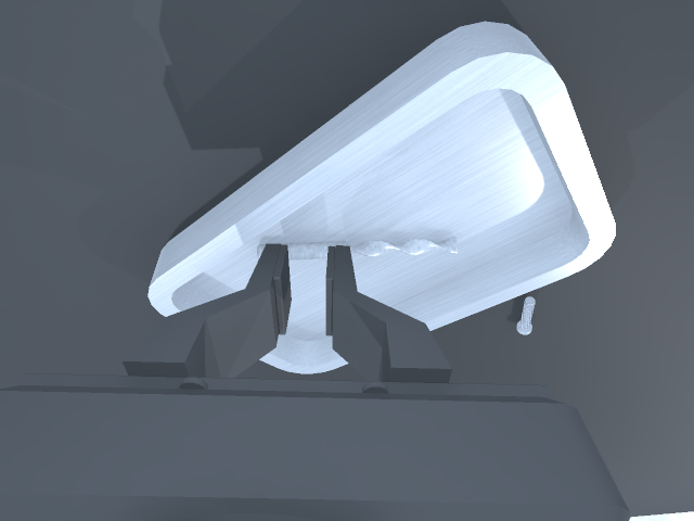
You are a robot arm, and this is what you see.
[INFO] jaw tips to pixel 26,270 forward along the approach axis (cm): 1.0
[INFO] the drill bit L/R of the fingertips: right
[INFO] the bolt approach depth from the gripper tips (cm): 2.4
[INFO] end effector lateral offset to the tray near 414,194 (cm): right 3.1
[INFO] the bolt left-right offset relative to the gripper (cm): right 8.7
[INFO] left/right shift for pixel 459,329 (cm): right 6.3
